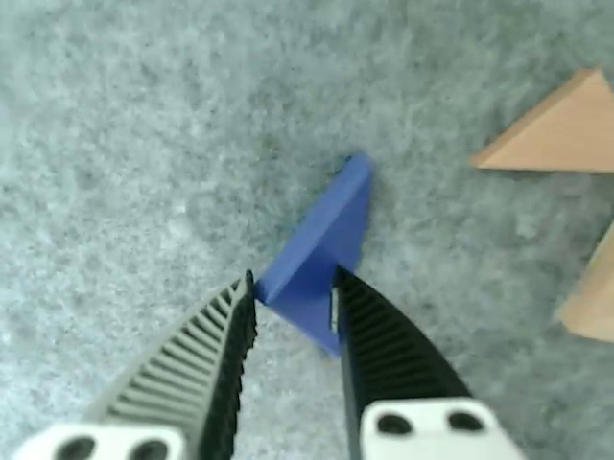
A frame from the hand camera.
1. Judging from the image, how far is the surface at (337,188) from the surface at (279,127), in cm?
around 2 centimeters
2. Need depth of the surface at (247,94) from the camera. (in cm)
around 11 centimeters
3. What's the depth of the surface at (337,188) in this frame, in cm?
around 11 centimeters
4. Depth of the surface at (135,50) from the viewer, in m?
around 0.10 meters
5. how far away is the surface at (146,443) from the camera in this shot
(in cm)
around 7 centimeters
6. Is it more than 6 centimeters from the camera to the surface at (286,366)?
yes
